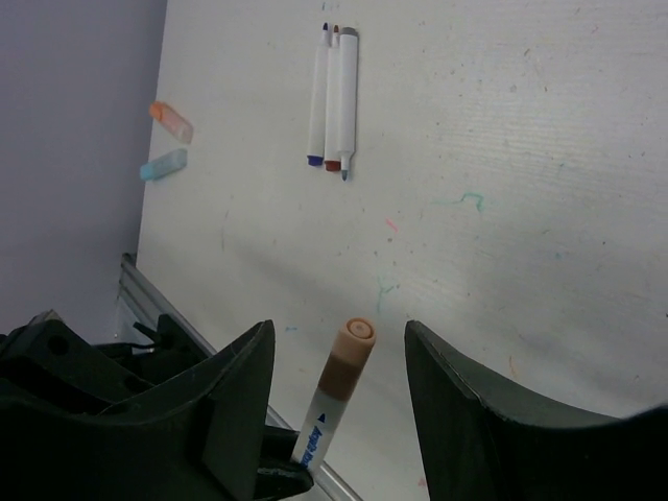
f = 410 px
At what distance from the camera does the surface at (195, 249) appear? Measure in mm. 492mm
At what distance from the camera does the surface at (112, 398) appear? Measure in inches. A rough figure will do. 6in
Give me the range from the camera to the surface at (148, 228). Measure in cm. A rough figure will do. 61cm
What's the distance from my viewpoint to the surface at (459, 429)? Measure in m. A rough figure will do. 0.08m
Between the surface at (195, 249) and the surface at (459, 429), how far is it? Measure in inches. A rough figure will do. 18in
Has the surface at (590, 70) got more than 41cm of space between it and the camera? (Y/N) N
